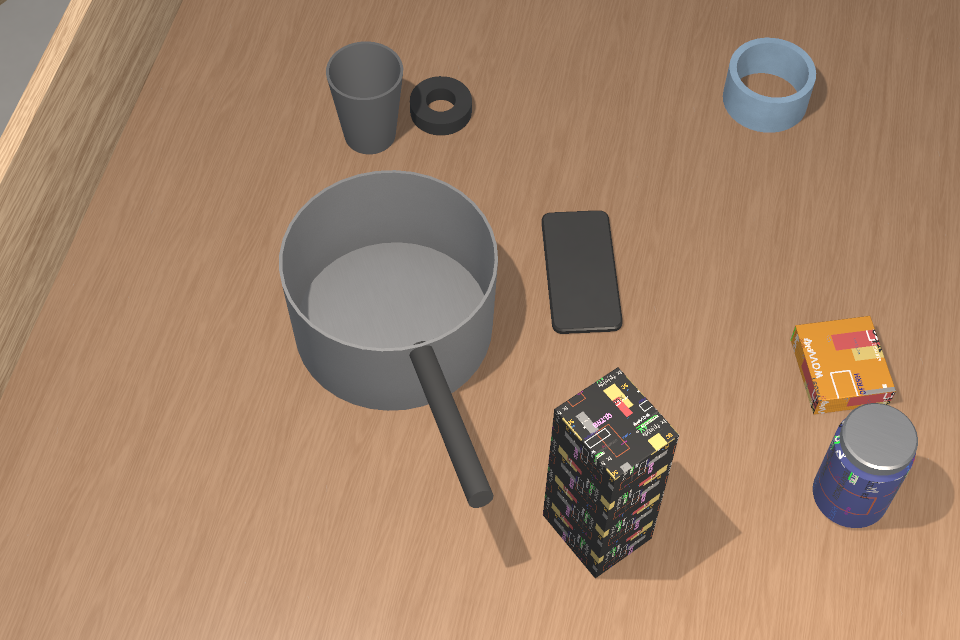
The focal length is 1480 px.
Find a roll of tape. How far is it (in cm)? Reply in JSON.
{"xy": [438, 118], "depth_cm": 156.4}
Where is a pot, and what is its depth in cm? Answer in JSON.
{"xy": [395, 294], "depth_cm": 146.5}
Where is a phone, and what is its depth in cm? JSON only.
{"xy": [581, 272], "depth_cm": 147.6}
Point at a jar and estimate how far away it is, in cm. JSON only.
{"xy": [865, 465], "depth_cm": 124.3}
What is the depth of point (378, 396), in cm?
137.7
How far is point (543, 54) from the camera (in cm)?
163.8
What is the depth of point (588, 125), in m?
1.586
